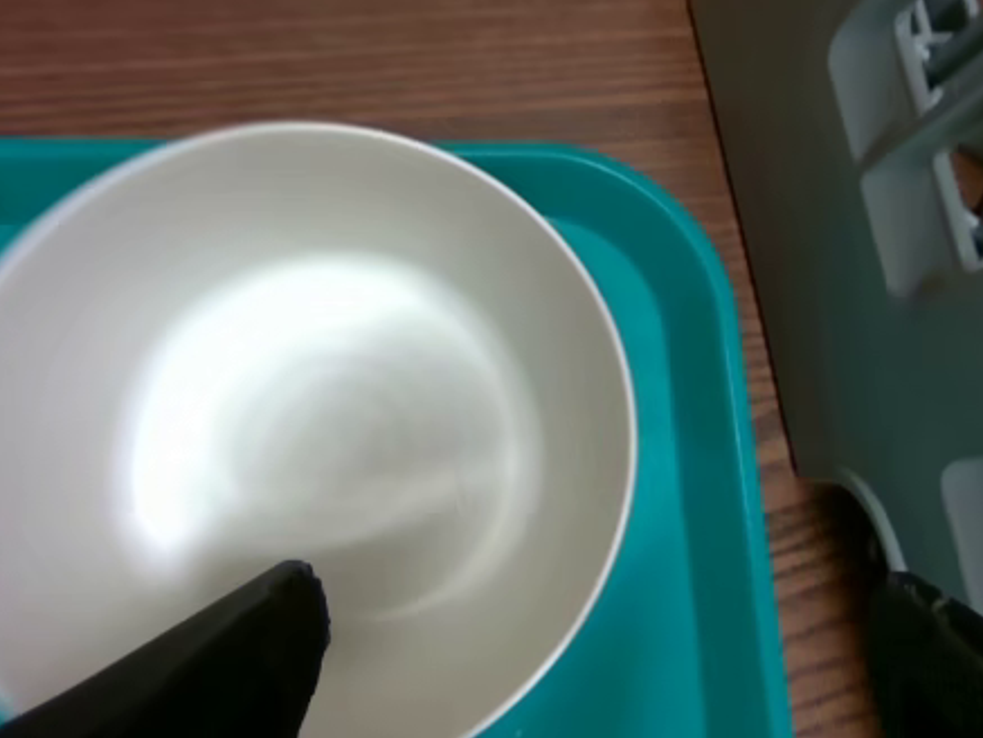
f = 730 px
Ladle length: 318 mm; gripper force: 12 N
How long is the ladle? 318 mm
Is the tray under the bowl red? No, it's teal.
What left-right shift would put the TCP in line with the white bowl at pixel (284, 410) in cm? I'd say 6.7 cm left.
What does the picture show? An empty white bowl sits on a teal tray on a brown wood-grain surface, with a grey object to the right and dark gripper fingers at the bottom.
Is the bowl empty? Yes, the bowl is empty.
